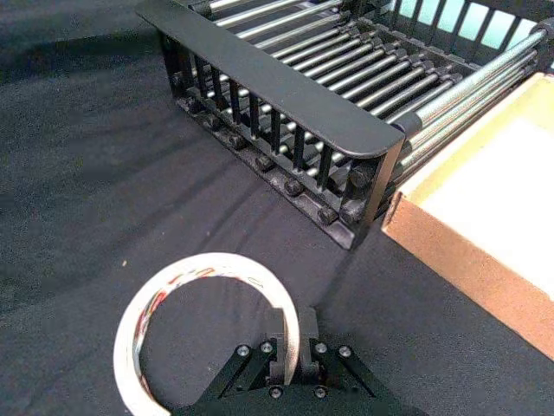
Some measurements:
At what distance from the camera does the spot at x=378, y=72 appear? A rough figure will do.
Its depth is about 343 millimeters.
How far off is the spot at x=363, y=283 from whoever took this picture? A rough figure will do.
About 202 millimeters from the camera.
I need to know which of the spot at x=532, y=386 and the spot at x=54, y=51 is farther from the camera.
The more distant is the spot at x=54, y=51.
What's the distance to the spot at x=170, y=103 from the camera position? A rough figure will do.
Roughly 319 millimeters.
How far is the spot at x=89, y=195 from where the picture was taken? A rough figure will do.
Close to 244 millimeters.
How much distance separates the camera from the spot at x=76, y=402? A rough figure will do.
Its depth is about 161 millimeters.
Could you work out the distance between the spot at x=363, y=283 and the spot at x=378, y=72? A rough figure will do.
Approximately 237 millimeters.
